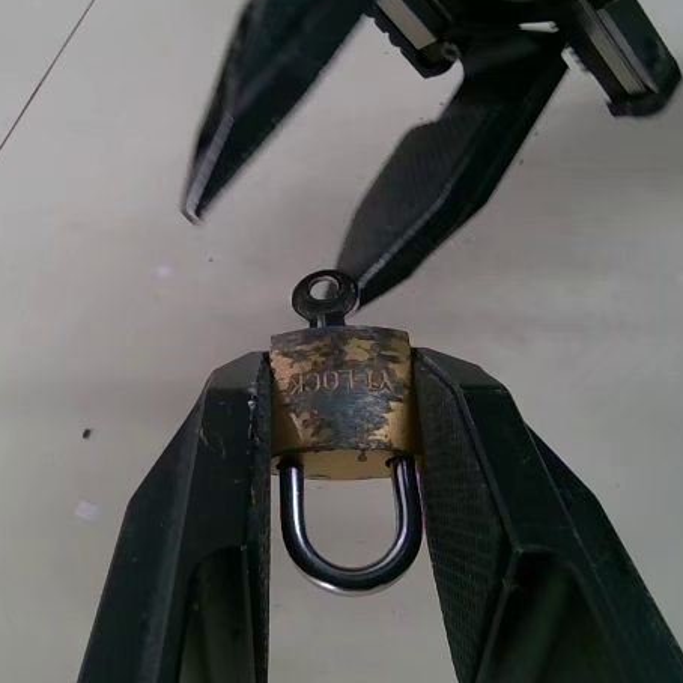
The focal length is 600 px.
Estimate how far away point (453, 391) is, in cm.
7.8
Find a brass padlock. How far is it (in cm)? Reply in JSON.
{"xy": [345, 405], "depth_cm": 8.9}
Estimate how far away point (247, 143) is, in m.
0.10
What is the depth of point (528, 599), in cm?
6.0
